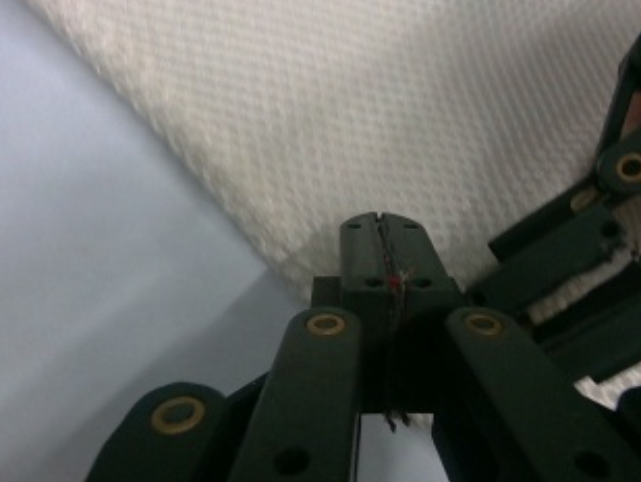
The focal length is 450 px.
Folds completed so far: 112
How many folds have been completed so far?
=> 112 folds
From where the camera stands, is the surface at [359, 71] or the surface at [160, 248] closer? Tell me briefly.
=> Closer: the surface at [160, 248]
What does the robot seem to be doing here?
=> It seems to be handling or folding a cream textured cloth.
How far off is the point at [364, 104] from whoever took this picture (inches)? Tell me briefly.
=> Maybe 5.0 inches.
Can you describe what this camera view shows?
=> A dark gripper with brass-coloured rings at its joints reaches in from the bottom of the view, with its jaws close together. Ahead of it is a cream, textured cloth lying on a plain pale surface. Part of another dark jointed mechanism is visible at the right.
